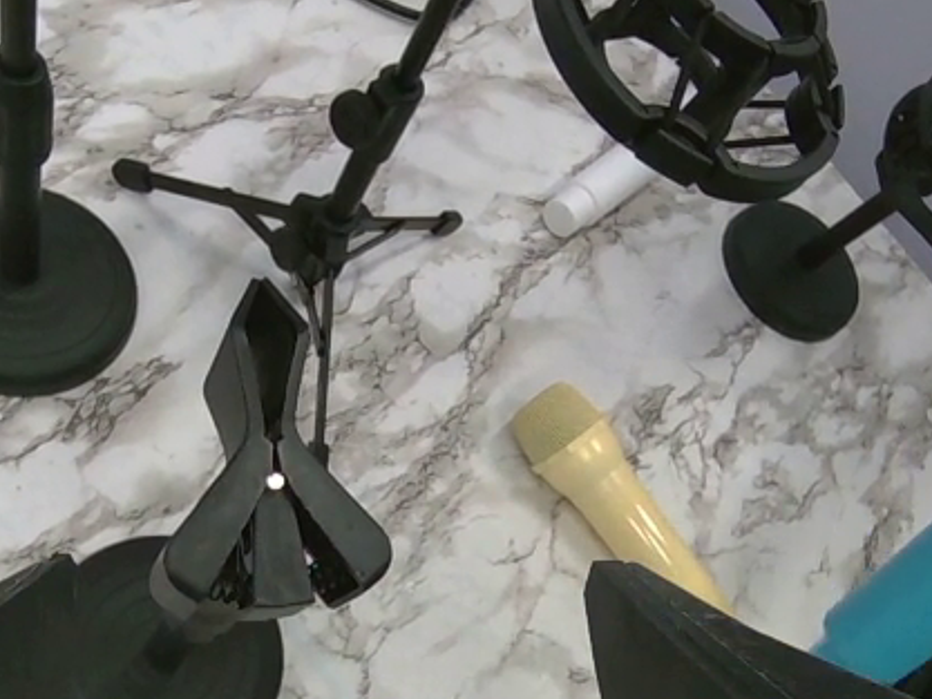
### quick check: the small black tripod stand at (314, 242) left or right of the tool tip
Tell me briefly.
Left!

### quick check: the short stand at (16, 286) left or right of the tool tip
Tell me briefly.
Left!

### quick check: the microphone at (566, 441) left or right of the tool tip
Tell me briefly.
Right!

